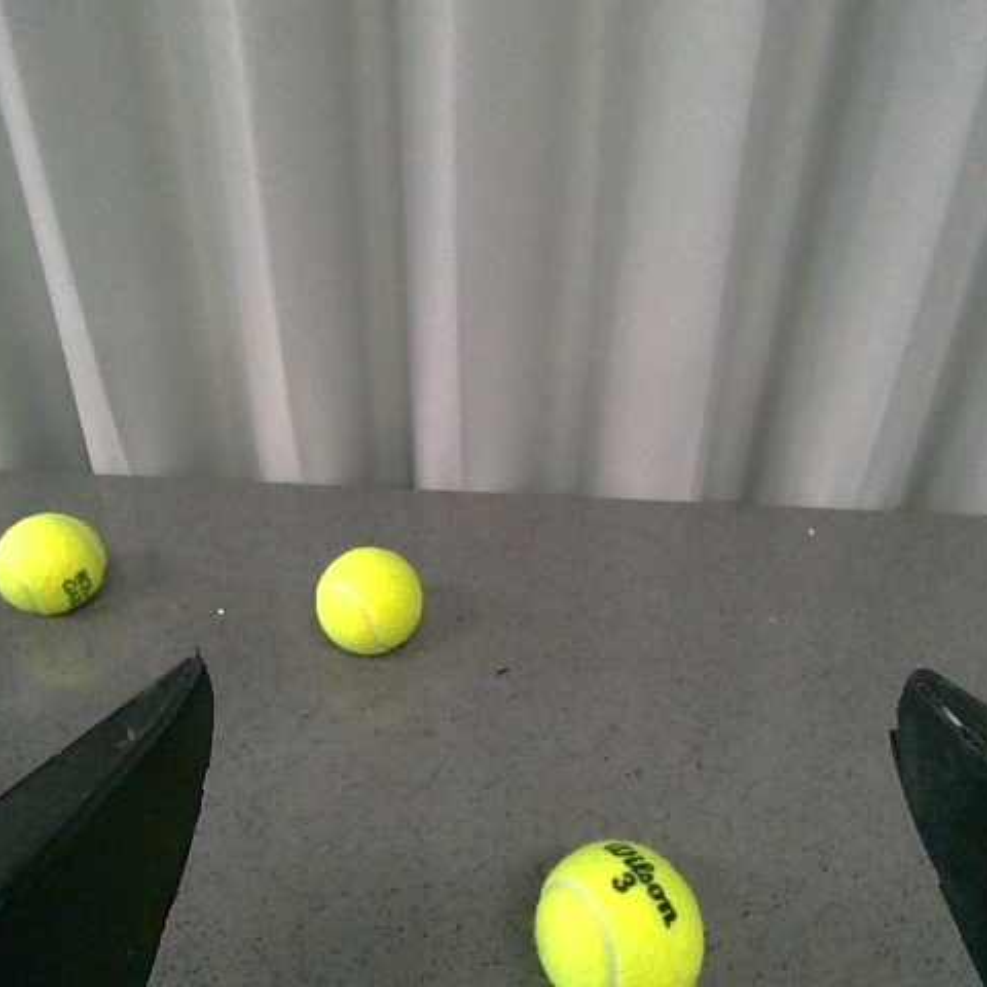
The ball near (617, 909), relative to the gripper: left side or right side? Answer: right
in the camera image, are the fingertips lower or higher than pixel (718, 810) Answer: higher
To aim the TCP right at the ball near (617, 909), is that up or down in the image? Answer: down
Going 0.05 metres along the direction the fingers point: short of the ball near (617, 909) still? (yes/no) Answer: yes
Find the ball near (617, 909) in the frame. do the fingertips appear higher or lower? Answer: higher
